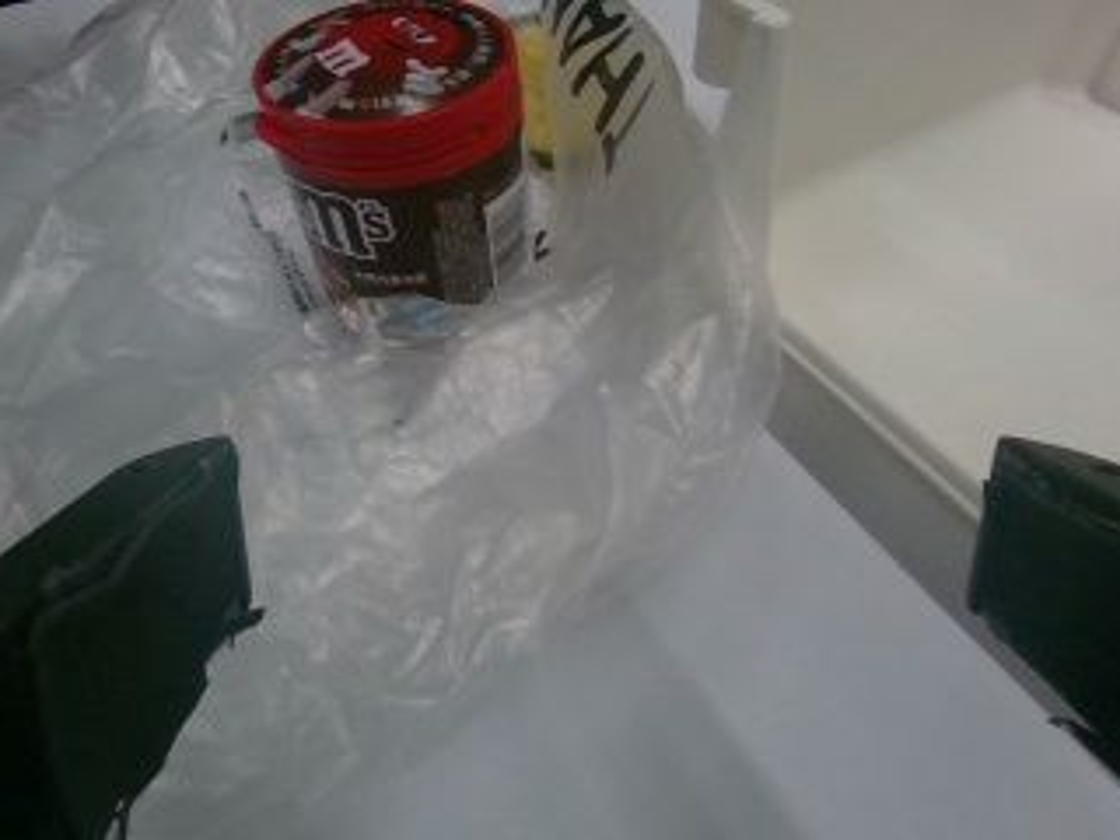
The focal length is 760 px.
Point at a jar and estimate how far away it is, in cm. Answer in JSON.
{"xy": [397, 148], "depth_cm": 16.9}
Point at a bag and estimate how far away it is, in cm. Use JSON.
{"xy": [379, 474], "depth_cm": 15.9}
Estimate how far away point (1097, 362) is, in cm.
20.4
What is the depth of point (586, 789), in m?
0.148
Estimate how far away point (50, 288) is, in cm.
18.6
